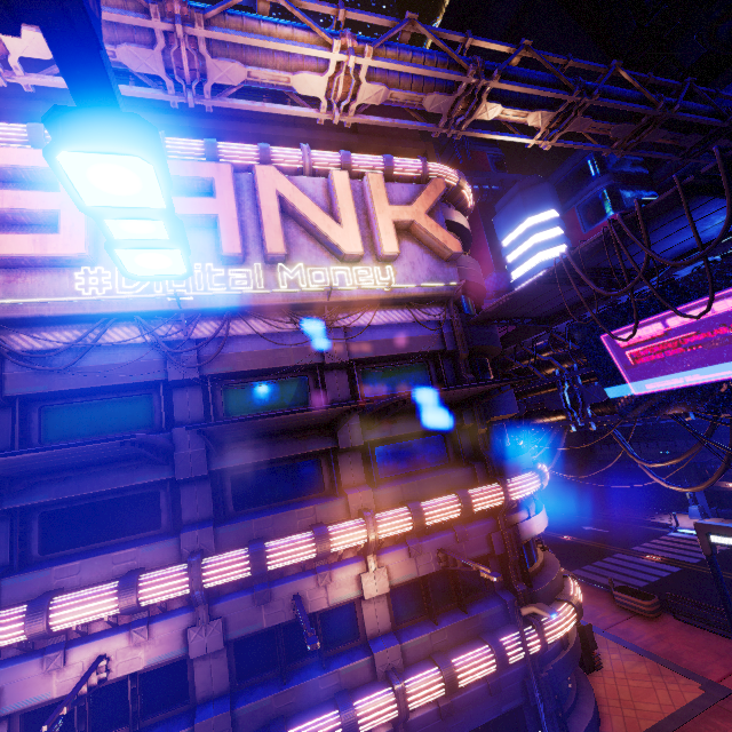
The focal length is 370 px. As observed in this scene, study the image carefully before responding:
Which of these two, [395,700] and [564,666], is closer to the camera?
[395,700]

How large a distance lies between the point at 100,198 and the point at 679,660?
2484 centimetres

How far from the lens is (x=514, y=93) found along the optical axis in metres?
15.2

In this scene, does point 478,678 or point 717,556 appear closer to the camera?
point 478,678

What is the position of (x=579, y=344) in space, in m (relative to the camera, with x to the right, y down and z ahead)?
(8.84, -0.88, 15.17)

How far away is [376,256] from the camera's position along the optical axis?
13.5 metres

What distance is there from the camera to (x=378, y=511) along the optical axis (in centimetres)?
1220

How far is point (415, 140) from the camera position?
19656 millimetres

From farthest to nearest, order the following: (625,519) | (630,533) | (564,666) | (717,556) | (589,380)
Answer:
1. (625,519)
2. (630,533)
3. (717,556)
4. (589,380)
5. (564,666)

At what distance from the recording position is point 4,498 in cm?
960

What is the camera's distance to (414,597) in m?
12.7

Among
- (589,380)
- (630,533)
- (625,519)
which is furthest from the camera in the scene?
(625,519)

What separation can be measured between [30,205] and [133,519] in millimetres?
9257

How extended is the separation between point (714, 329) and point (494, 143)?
61681mm

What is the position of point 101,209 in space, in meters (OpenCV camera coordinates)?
(-0.83, -0.49, 1.15)

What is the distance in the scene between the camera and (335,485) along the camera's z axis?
12.3 meters

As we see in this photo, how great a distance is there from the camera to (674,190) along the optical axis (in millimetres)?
7715

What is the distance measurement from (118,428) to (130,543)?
11.2ft

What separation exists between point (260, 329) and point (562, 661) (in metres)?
15.9

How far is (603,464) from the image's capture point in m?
41.1

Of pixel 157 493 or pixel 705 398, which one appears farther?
pixel 705 398

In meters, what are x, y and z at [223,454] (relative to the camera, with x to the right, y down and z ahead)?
(-4.44, 2.76, 11.41)

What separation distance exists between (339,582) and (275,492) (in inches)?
137
